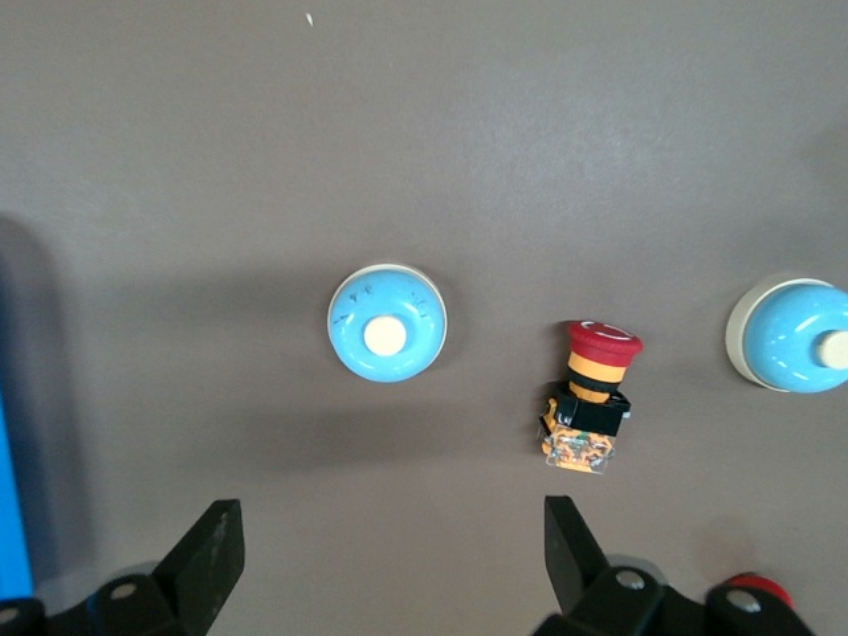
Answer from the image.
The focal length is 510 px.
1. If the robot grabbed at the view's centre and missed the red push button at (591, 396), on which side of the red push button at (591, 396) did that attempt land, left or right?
left
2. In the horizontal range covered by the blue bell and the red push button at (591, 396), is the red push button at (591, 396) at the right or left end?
right
